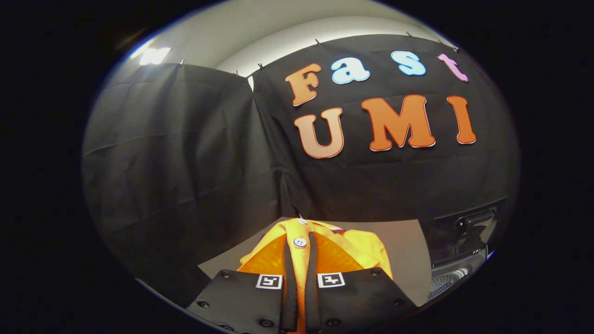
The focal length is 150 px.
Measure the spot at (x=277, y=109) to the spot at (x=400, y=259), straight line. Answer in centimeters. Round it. The straight-line distance between the spot at (x=277, y=109) and the spot at (x=400, y=259) is 113 centimeters.
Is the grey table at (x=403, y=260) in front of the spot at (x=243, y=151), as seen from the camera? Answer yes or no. Yes
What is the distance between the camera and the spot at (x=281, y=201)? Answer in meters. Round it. Along the camera's viewing axis, the spot at (x=281, y=201) is 1.03 meters out.
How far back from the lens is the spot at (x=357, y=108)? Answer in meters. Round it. The spot at (x=357, y=108) has a depth from the camera of 0.73 meters.
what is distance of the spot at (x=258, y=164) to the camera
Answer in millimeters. Along the camera's viewing axis, the spot at (x=258, y=164) is 921 millimeters out.
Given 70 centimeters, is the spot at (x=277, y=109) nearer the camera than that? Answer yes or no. No
